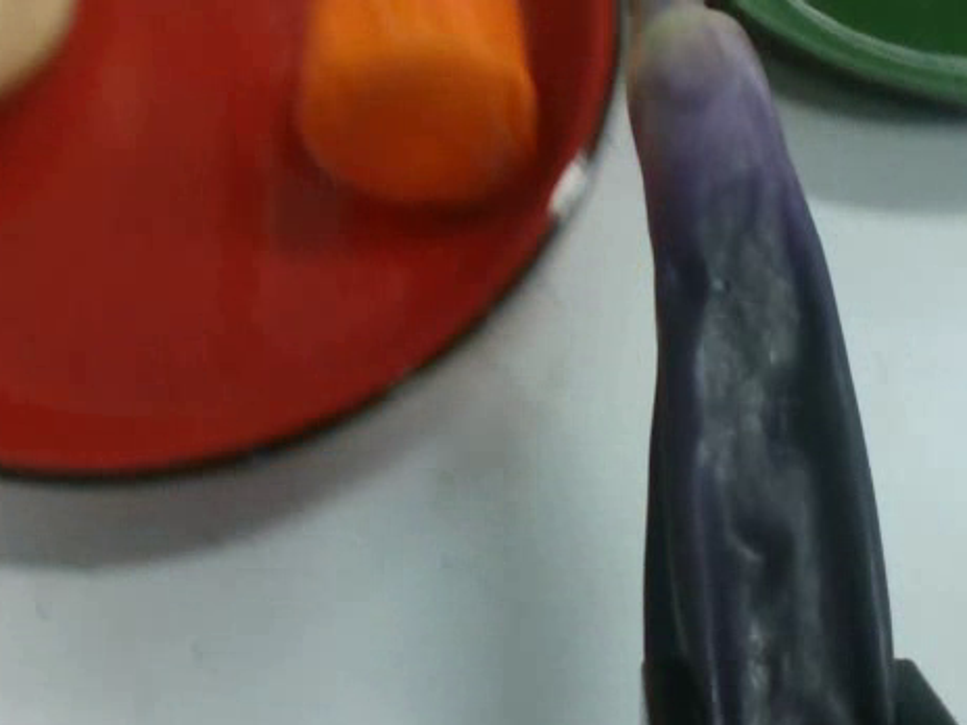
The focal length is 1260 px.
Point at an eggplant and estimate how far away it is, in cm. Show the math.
Pixel: (767, 606)
Edge pixels: (651, 471), (866, 454)
Apparent span = sqrt((866 - 651)^2 + (471 - 454)^2) = 216 px
Physical span ≈ 3.0 cm
Distance from the camera = focal length * physical span / apparent span = 1260 * 3.0 / 216 = 17.5 cm
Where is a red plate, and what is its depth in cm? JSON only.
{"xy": [145, 291], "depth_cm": 33.8}
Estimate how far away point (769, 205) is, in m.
0.190
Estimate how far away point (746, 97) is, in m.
0.196
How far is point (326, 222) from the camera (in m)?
0.341
